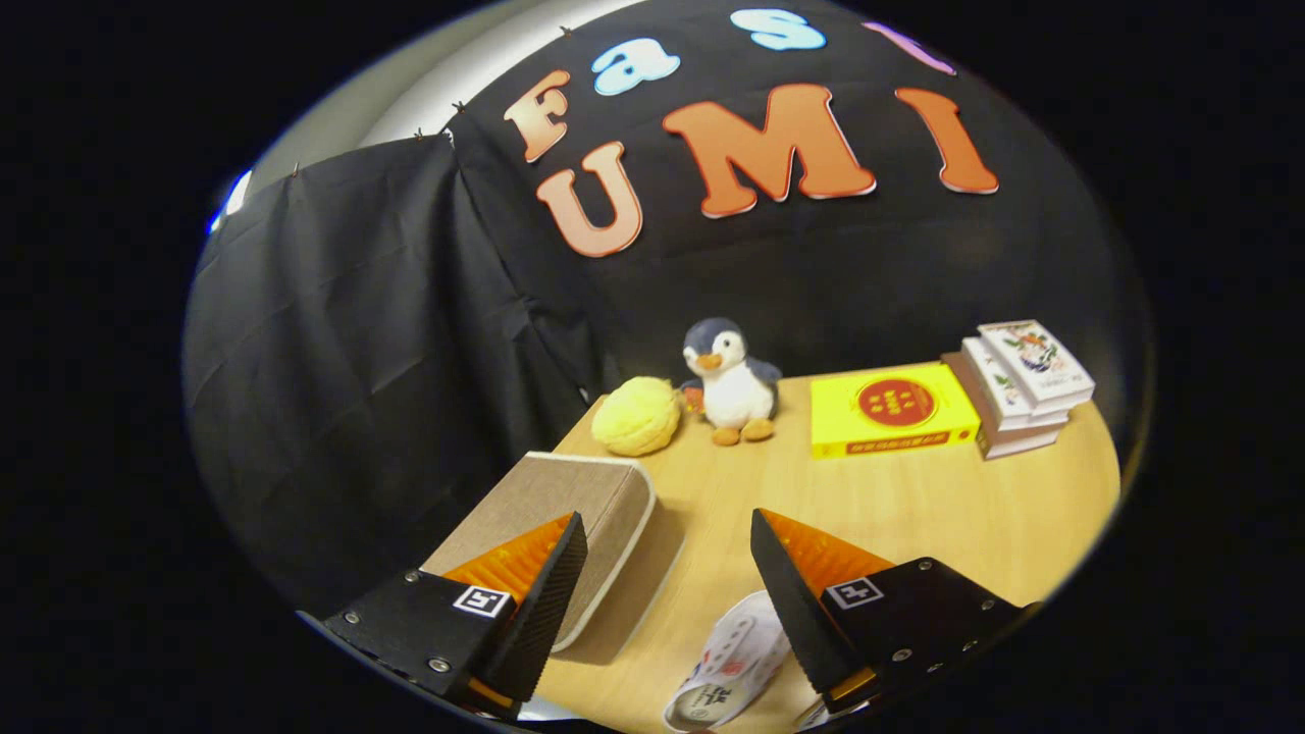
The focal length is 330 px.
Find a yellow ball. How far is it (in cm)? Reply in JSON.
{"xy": [637, 415], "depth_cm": 55.5}
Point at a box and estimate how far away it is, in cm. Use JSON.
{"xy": [568, 502], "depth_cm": 30.3}
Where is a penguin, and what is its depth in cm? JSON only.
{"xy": [729, 381], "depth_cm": 52.5}
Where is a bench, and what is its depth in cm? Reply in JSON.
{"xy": [918, 509], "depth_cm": 29.1}
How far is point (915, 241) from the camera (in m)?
0.45
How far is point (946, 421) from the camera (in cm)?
34.7
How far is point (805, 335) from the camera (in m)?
0.69
